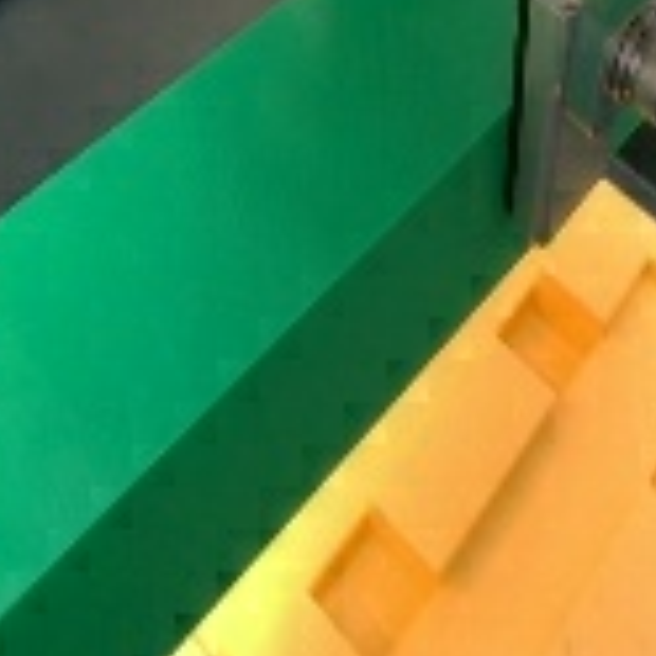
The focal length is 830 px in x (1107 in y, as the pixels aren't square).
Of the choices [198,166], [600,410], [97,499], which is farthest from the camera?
[600,410]

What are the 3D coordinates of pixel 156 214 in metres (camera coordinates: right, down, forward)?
(-0.022, -0.011, 0.110)

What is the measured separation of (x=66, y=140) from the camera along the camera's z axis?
44.3 cm

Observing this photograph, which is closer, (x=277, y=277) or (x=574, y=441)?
(x=277, y=277)

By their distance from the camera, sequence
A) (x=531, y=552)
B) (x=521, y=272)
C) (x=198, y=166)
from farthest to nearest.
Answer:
(x=521, y=272) → (x=531, y=552) → (x=198, y=166)

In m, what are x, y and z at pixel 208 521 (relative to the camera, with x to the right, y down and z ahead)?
(-0.015, 0.018, 0.106)

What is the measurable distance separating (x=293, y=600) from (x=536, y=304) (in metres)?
0.140

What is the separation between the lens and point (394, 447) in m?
0.304

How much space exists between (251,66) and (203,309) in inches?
1.31

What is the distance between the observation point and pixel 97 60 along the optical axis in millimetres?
466

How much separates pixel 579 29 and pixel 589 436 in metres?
0.227

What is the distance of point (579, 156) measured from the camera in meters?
0.119

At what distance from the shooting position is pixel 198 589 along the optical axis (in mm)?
112

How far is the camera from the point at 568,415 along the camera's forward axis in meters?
0.313

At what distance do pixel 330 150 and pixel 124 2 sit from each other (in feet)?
1.337

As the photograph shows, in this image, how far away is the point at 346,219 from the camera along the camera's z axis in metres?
0.109

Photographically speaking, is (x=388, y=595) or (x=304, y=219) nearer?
(x=304, y=219)

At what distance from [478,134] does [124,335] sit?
0.169ft

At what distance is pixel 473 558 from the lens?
0.962 feet

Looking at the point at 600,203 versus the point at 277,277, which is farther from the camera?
the point at 600,203

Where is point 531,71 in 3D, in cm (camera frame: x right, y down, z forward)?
(2.8, -2.6, 10.9)

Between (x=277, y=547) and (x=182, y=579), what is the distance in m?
0.195

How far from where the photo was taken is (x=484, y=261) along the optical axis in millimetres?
130
